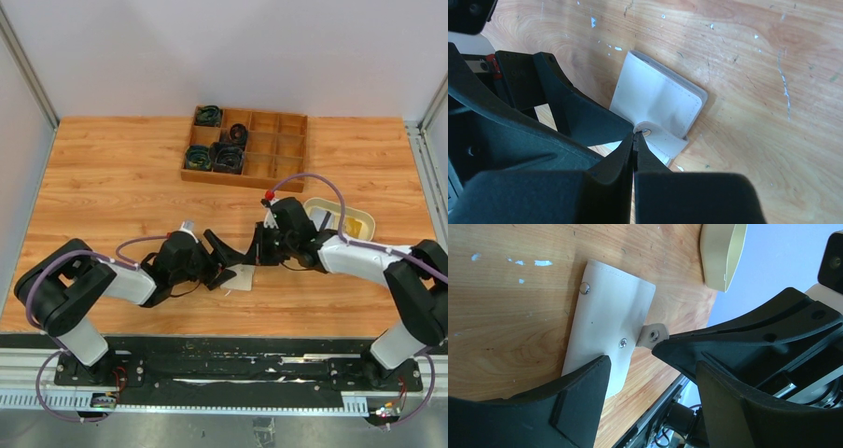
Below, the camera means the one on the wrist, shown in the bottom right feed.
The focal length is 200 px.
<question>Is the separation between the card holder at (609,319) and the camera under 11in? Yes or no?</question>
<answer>Yes.</answer>
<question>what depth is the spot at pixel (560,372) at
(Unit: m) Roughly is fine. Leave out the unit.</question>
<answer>0.13</answer>
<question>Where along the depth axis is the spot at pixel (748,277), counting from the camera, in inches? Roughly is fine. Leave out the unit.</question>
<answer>24</answer>
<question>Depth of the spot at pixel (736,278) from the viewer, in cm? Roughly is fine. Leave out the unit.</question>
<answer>64</answer>
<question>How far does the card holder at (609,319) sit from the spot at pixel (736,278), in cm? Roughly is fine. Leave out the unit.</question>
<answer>61</answer>
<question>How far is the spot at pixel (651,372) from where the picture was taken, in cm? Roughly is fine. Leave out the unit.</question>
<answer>30</answer>
